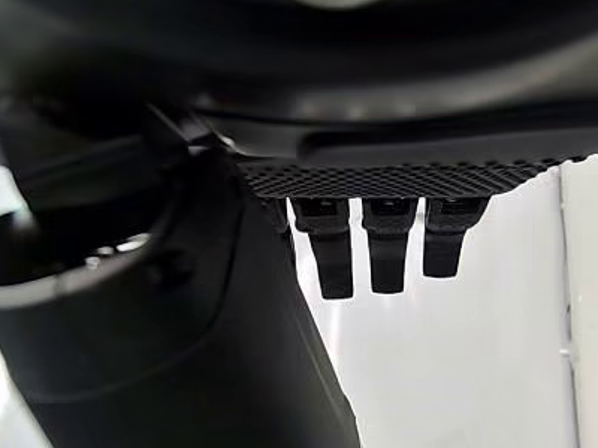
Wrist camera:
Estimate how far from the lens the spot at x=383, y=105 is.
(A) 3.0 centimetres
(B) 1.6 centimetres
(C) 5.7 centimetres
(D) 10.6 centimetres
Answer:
C
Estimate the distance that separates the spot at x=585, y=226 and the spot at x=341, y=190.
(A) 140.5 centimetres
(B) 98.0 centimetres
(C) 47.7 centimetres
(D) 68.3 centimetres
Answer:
C
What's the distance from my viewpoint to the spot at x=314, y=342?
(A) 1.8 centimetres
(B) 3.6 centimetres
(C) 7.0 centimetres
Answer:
C
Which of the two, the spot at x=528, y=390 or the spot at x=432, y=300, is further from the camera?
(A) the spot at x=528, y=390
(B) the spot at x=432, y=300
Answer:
B
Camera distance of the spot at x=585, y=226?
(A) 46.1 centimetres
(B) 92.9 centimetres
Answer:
A
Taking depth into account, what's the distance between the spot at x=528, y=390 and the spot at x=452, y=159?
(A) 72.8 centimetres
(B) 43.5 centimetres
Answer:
B
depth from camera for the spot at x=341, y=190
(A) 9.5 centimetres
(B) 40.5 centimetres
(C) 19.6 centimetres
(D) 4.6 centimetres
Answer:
A
